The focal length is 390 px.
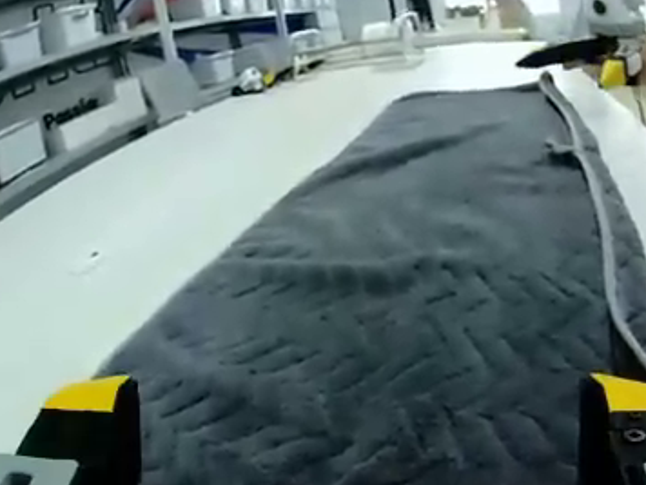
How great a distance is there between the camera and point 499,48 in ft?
4.307

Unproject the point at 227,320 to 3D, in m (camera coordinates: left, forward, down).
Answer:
(0.059, 0.230, 0.048)

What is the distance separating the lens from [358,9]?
5.291 m

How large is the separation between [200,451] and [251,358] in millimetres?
60

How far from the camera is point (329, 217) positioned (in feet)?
1.039

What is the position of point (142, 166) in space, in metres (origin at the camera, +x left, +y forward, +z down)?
(0.353, 0.678, -0.141)

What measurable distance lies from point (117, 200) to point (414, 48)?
3.412ft

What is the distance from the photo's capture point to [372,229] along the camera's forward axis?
0.283 metres

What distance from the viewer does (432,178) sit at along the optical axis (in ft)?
1.111

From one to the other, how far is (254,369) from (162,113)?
7.408ft

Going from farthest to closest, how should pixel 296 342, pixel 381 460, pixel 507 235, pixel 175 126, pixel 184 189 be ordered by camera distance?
pixel 175 126 → pixel 184 189 → pixel 507 235 → pixel 296 342 → pixel 381 460

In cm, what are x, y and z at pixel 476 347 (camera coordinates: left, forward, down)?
(-7.2, 16.8, 5.1)

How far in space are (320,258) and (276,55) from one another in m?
3.320

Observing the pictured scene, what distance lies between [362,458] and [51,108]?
9.392 ft

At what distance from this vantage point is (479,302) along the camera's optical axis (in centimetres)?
19.3

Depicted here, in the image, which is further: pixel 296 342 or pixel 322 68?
pixel 322 68

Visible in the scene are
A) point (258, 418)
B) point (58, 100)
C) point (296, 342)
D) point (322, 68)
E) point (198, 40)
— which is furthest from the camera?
point (198, 40)

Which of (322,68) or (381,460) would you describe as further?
(322,68)

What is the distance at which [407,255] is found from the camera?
247 millimetres

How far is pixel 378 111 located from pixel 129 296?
1.664 ft

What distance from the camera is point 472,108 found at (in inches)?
20.73

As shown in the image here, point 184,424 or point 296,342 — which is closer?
point 184,424

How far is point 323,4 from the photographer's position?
4.165m
